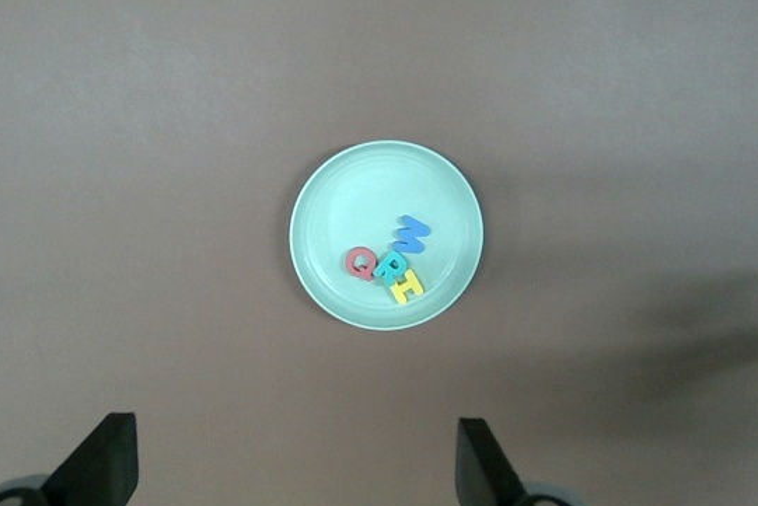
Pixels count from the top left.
Measured only along the gripper's pointing direction, how far away from the fingertips is the mint green plate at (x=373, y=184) (millimeters)? No need to be exact. Roughly 416 millimeters ahead of the tips.
Teleop check: in the wrist view, should I jog up or down to line up with the mint green plate, and how far (millimeters)? No need to be exact. That's 85 millimeters up, gripper frame.
How far to the side of the end effector does the mint green plate lie (millimeters)? No need to be exact. 53 millimeters right to line up with the mint green plate.
